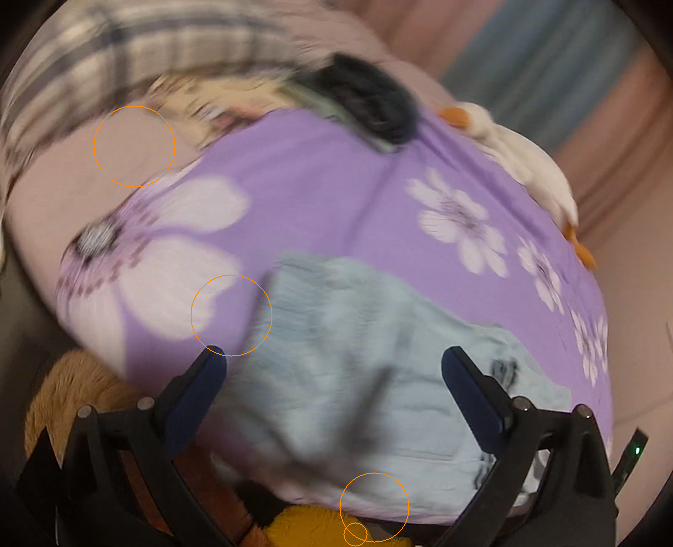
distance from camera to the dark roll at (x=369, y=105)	0.357 meters
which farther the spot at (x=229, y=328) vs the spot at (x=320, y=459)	the spot at (x=229, y=328)
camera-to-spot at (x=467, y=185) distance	0.525 meters
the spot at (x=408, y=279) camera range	0.251 meters
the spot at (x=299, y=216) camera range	0.231 meters
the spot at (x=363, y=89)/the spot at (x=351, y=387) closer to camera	the spot at (x=351, y=387)
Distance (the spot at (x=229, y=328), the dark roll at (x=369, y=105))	0.393 meters
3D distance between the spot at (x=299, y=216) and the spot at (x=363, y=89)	0.284 meters
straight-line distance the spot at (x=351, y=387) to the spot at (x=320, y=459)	0.049 meters
